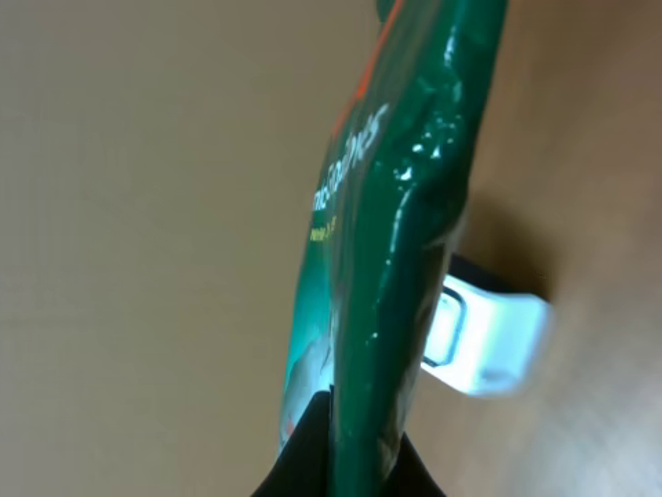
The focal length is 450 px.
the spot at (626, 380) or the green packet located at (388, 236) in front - the green packet located at (388, 236)
